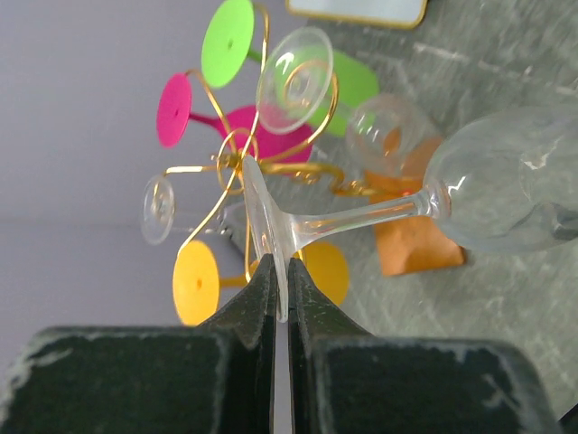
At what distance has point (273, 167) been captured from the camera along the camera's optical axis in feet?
1.064

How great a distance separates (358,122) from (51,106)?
1.684 feet

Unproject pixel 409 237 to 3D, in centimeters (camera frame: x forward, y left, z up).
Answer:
(50.5, -17.4, -2.6)

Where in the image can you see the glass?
[506, 185]

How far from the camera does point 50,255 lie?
57.7 cm

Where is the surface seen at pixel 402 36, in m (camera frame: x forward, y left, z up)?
(0.562, -0.183, 0.293)

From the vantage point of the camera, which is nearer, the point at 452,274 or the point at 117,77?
the point at 452,274

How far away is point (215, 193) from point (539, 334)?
2.188 ft

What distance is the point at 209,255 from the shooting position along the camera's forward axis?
0.287 m

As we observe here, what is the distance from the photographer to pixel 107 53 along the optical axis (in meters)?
0.558

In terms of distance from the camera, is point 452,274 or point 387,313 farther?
point 387,313

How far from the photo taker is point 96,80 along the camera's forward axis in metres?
0.569

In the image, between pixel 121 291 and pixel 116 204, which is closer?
pixel 121 291

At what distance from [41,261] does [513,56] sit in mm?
744

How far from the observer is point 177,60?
24.63 inches

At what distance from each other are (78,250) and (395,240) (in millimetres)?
535

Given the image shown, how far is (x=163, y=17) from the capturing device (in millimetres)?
575

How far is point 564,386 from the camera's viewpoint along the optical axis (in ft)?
1.266
